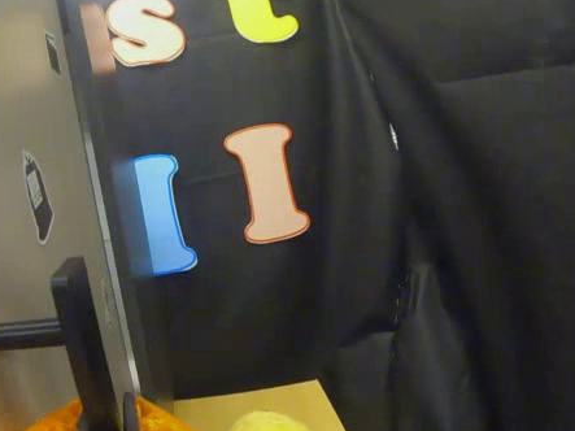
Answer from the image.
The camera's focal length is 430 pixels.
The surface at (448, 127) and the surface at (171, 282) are 731 mm apart.
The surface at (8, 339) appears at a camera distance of 98 mm.
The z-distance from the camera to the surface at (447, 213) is 866 mm.
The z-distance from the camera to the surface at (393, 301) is 1028 mm.
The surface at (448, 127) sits 815 mm from the camera.
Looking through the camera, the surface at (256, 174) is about 983 mm away.
